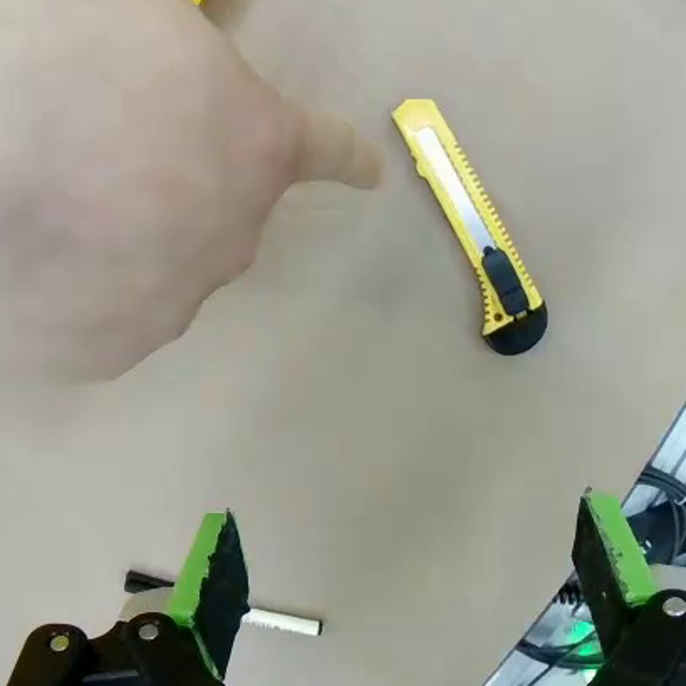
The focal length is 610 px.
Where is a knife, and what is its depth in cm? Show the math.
Position in the image: (472, 225)
Edges: (423, 99), (526, 350)
Size in pixels = sqrt((526 - 423)^2 + (350 - 99)^2) = 271 px
True size: about 14.4 cm
Distance = focal length * true size / size in pixels = 610 * 14.4 / 271 = 32.4 cm
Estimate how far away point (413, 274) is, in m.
0.323
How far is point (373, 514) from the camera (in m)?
0.357
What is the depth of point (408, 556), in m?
0.365
